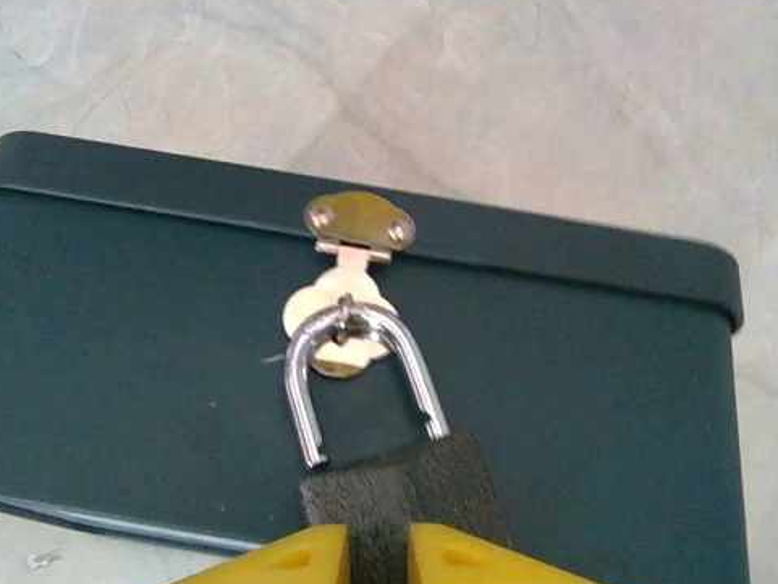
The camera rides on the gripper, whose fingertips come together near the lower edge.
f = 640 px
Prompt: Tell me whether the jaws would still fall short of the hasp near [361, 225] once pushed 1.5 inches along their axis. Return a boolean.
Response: True

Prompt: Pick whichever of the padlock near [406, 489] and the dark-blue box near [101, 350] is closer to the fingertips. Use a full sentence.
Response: If you compare the padlock near [406, 489] and the dark-blue box near [101, 350], the one nearest the gripper jaws is the padlock.

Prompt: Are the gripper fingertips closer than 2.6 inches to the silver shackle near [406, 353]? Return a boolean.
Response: True

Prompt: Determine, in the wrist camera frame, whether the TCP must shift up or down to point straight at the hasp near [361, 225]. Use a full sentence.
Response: The gripper, to aim squarely at the hasp near [361, 225], must move in the image up.

